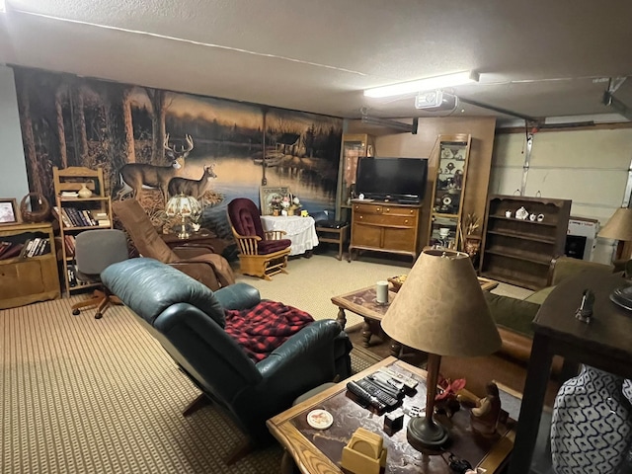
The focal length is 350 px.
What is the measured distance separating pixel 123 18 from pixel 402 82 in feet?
7.81

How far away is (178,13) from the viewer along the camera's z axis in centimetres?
197

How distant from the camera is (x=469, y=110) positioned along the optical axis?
4.69m

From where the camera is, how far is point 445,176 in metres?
5.36

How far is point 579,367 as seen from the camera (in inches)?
53.9

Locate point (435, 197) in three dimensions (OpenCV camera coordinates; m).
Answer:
(1.90, -0.62, 5.49)

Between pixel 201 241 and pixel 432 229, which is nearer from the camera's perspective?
pixel 201 241

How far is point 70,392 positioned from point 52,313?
1.46 metres

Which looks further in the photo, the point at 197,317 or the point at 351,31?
the point at 351,31

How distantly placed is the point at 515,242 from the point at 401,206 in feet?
5.47

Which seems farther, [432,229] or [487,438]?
[432,229]

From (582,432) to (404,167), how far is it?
4826 millimetres

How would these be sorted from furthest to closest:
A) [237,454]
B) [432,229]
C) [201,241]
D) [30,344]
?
[432,229] > [201,241] > [30,344] > [237,454]

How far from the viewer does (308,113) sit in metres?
5.70

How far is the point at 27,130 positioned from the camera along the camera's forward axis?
11.5ft

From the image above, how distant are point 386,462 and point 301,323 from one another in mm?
1138

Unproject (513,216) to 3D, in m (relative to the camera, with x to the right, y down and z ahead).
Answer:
(2.73, -0.28, 4.78)

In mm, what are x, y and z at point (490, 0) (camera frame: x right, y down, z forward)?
(856, -1161, 1701)

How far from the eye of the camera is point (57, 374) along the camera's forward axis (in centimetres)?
243

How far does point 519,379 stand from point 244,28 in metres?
2.52

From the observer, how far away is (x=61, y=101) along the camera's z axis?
3631 mm

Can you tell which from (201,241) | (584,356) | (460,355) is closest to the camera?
(584,356)

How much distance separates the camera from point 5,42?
2.62 m
